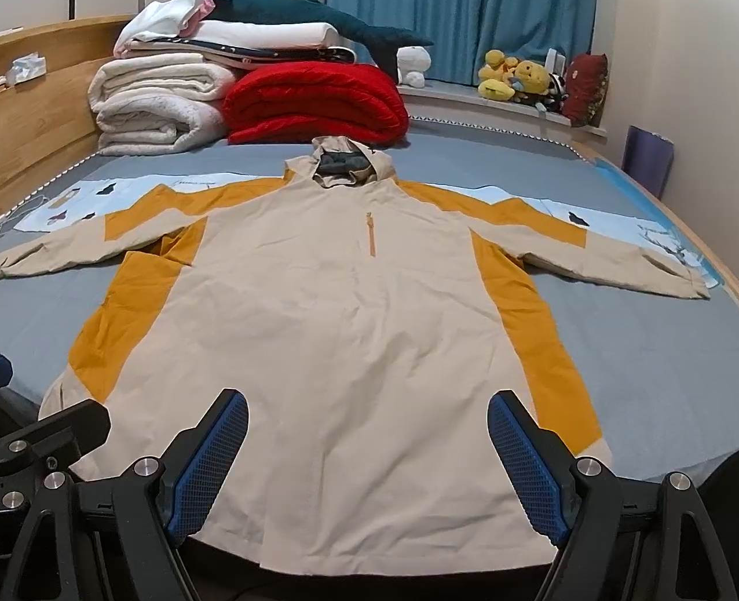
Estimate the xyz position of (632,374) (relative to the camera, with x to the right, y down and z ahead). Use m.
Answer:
(0.343, 0.098, 0.367)

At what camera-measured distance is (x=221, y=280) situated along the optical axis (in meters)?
0.416

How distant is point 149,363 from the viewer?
1.099ft

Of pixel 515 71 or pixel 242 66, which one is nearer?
pixel 242 66

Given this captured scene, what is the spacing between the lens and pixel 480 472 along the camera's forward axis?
269 mm

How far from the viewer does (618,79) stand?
1.080m

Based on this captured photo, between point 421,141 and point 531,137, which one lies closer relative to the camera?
point 421,141

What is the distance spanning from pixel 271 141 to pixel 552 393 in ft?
3.350

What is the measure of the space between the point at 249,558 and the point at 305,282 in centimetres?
34.0

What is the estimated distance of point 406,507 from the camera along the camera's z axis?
25.3 cm

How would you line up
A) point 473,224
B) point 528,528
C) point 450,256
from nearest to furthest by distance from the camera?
point 528,528 → point 450,256 → point 473,224

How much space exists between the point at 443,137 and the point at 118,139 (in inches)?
47.75

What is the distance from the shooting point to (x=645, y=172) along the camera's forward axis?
108.8cm

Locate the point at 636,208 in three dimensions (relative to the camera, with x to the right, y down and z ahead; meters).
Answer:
(0.823, -0.279, 0.845)

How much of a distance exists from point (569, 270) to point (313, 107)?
32.50 inches

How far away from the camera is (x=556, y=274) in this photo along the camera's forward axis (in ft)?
1.749

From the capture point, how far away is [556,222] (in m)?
0.667

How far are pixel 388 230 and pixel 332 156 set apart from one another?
35.4 centimetres

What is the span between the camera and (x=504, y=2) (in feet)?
4.781

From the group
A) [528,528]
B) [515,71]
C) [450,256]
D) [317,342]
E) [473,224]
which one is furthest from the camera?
[515,71]

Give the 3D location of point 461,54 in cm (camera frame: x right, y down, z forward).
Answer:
(55.3, -145.3, 170.4)

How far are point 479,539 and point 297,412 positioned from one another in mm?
190

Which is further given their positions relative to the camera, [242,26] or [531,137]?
[531,137]
